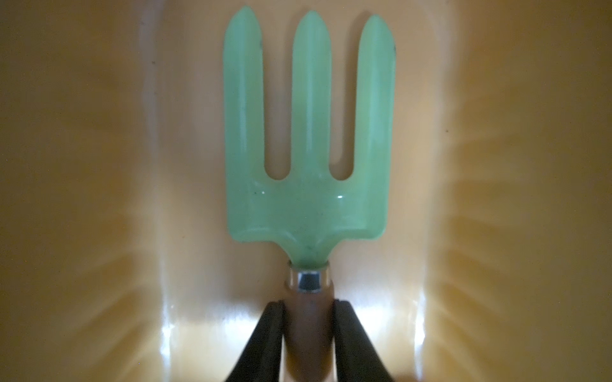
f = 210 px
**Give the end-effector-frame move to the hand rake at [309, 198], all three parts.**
Roughly 2 millimeters right, 46 millimeters up and 14 millimeters forward.

